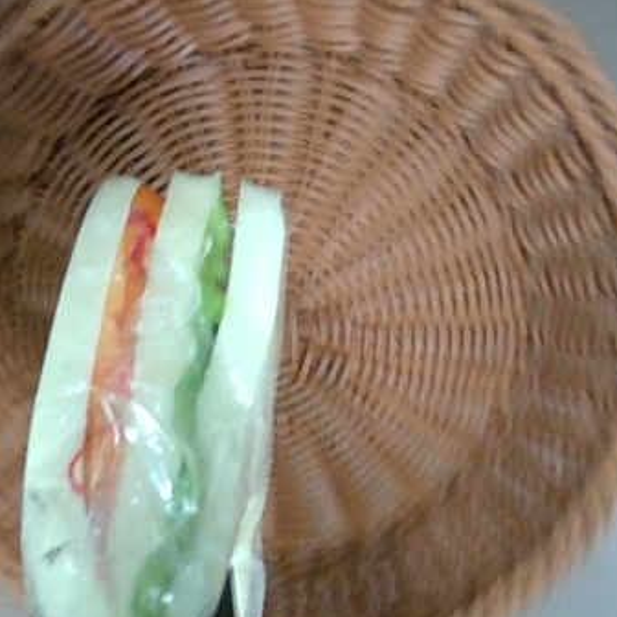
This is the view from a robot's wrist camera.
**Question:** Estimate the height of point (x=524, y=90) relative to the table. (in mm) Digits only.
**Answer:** 43

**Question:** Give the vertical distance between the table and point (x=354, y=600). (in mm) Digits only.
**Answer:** 33

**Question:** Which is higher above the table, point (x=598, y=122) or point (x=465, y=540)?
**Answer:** point (x=598, y=122)

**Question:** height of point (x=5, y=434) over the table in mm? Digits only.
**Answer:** 26

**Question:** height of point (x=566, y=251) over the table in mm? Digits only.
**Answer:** 32

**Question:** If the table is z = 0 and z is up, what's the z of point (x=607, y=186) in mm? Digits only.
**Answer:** 53

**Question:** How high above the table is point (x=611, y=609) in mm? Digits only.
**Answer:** 0

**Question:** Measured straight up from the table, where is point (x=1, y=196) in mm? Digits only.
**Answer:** 24

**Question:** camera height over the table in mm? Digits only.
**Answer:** 303

